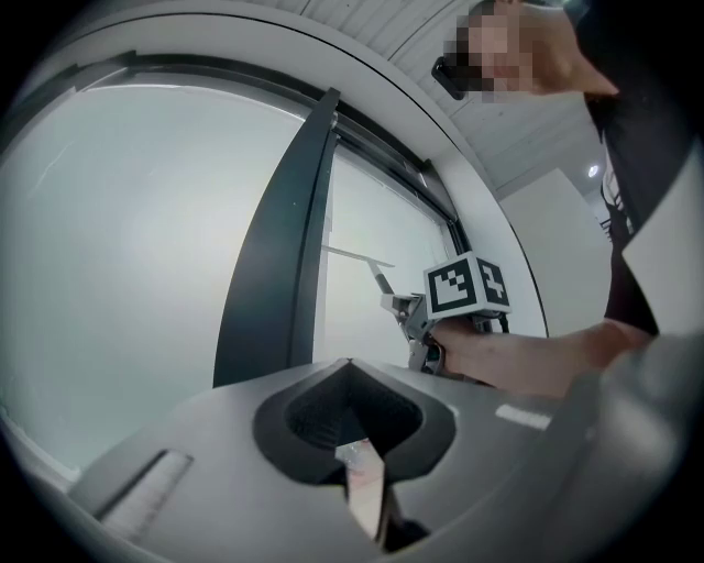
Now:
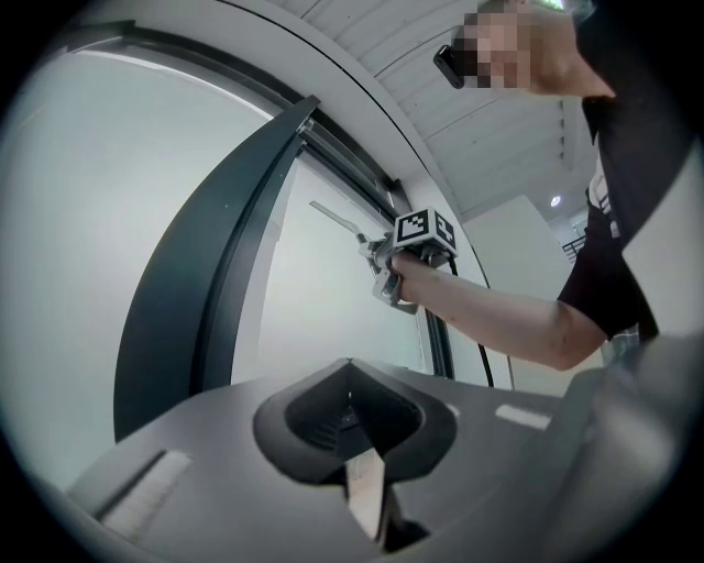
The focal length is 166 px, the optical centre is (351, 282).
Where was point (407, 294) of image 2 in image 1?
moved
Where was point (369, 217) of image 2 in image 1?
[405, 200]
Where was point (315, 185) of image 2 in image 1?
[352, 176]
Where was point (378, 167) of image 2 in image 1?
[408, 150]
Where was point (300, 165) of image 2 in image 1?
[337, 158]
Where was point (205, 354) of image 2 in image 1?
[294, 332]
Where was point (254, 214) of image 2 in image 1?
[314, 212]
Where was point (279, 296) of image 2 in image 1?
[338, 282]
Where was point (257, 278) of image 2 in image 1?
[319, 267]
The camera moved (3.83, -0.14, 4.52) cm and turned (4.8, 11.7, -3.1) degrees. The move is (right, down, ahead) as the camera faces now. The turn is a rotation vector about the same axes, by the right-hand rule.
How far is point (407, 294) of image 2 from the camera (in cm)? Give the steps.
Match in image 1: it moved, so can't triangulate
Estimated depth: about 26.2 cm
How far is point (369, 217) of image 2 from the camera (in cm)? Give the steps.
Match in image 1: (405, 200)
Lens distortion: small
With the camera's turn undone = (405, 200) rotated by (-4.8, -11.7, 3.1) degrees = (372, 222)
Shift in y = 222 - 217 = 5 px, too small to triangulate
Estimated depth: about 79.0 cm
